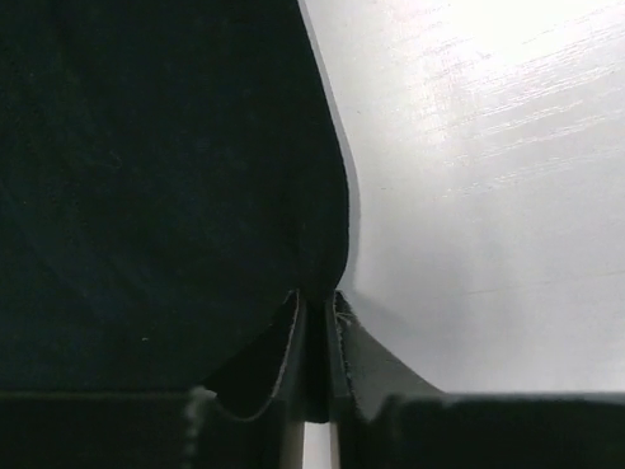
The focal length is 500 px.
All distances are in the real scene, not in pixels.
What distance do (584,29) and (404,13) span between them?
0.133 ft

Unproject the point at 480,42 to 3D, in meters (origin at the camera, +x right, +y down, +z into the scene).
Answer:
(0.039, -0.045, 0.116)

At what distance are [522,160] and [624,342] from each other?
0.051 metres

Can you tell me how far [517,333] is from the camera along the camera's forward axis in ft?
0.424

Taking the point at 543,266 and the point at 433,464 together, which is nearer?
the point at 433,464

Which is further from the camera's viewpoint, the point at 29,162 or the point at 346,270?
the point at 29,162

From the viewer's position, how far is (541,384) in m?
0.130

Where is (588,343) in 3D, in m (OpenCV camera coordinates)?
(0.070, 0.027, 0.122)

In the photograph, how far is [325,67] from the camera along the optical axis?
13.3cm

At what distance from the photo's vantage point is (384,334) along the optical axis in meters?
0.146

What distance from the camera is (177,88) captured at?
14.8 cm

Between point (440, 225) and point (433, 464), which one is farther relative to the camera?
point (440, 225)

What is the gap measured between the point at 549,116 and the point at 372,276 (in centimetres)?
6.1

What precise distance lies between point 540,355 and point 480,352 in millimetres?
15

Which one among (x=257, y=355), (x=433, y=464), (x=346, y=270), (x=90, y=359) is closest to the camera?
(x=433, y=464)

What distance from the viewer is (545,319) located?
0.412 ft

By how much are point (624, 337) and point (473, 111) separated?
66mm

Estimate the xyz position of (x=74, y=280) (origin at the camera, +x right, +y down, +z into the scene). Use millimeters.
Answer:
(-88, 17, 186)

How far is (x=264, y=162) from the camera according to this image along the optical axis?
144 millimetres

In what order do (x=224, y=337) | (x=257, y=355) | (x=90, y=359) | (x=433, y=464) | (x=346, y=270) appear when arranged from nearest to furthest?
1. (x=433, y=464)
2. (x=257, y=355)
3. (x=346, y=270)
4. (x=224, y=337)
5. (x=90, y=359)

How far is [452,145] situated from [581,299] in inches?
1.95

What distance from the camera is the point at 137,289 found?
176 mm

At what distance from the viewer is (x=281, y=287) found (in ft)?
0.501
